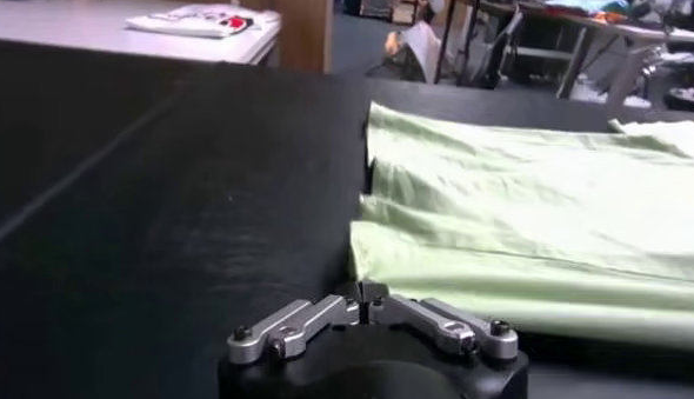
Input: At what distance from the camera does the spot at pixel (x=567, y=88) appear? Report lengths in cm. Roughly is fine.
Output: I'd estimate 229 cm.
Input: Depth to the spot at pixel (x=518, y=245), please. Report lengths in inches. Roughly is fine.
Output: The camera is 11 in from the spot at pixel (x=518, y=245).
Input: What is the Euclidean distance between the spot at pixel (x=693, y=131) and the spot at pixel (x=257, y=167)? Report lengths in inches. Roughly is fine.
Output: Somewhere around 22 in.
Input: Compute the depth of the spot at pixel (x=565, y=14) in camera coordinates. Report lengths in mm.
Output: 1713 mm or so.
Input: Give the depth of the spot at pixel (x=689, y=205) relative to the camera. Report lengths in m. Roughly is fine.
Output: Somewhere near 0.34 m.
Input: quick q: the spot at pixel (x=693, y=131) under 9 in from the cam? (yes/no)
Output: no
